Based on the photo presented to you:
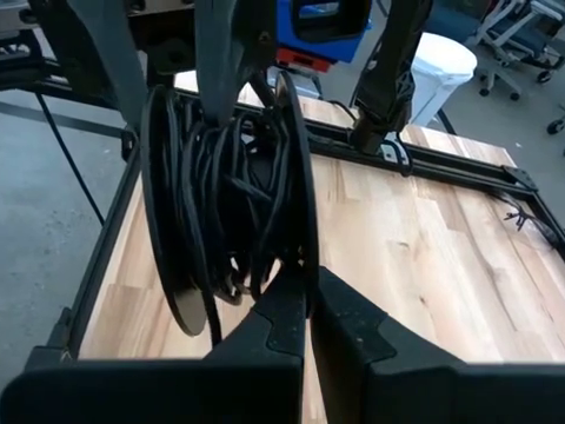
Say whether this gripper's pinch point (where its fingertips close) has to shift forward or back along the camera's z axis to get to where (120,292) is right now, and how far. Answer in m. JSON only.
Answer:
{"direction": "forward", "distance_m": 0.293}

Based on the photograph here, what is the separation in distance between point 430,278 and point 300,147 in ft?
1.66

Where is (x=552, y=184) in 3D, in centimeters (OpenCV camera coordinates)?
(181.2, -18.6, 259.5)

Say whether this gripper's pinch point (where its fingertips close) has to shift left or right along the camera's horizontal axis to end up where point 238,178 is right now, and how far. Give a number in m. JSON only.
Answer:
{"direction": "left", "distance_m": 0.020}

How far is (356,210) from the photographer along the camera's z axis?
1.979 ft

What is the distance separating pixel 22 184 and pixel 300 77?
5.151 feet

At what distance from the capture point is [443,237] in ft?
2.04

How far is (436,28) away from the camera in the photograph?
2.46 metres

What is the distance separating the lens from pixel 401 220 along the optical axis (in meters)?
0.62

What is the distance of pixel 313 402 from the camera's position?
15.15 inches

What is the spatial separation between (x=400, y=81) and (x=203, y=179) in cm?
54.2

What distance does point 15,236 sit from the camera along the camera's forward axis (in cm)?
121.7

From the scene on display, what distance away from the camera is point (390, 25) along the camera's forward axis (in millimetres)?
522

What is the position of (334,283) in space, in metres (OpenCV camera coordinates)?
(0.012, 0.017, 0.091)

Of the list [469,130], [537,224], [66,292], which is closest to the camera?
[537,224]

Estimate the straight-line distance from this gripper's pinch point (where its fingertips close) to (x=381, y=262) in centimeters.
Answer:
45.8

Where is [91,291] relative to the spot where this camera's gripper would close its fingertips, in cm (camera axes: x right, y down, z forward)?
(-20.9, 6.4, 28.3)

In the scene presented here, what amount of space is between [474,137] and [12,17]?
3.03 m

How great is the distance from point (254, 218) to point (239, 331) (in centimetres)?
4.9

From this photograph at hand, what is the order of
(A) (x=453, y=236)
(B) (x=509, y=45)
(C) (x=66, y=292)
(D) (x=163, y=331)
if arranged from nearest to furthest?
(D) (x=163, y=331) < (A) (x=453, y=236) < (C) (x=66, y=292) < (B) (x=509, y=45)

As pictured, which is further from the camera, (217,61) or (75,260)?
(75,260)

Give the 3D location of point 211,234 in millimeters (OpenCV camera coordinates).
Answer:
(-21, 7, 110)

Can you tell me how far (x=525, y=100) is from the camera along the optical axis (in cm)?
349.3

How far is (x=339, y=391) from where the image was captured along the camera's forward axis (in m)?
0.07

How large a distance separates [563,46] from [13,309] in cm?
429.2

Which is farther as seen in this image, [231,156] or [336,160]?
[336,160]

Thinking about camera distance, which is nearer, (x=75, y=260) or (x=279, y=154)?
(x=279, y=154)
